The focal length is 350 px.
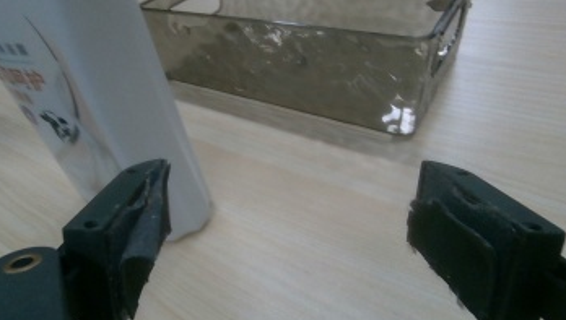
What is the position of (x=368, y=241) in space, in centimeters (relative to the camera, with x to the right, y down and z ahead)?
(4.7, 4.5, 20.0)

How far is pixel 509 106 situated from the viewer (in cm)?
27.3

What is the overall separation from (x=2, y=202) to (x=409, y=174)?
0.300 m

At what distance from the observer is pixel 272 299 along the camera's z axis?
0.594ft

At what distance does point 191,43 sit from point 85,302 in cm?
27.6

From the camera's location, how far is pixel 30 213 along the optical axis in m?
0.245

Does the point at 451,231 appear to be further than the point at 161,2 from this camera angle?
No

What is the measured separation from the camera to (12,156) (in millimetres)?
300

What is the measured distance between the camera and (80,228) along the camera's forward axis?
63 millimetres

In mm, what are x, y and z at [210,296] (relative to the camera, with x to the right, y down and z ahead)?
(-38, 72, 185)

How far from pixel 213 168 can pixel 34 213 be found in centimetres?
13.4

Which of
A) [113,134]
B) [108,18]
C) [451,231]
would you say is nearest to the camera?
[451,231]

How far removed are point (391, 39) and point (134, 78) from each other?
149 mm

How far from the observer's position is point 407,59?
0.217 meters

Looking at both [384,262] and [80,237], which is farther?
[384,262]

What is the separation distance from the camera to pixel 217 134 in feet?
0.945

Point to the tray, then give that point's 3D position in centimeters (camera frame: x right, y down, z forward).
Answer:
(321, 51), at (2.6, -7.5, 24.3)

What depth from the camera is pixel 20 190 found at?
0.265m

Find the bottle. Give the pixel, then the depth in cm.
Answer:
[77,83], 13.6 cm
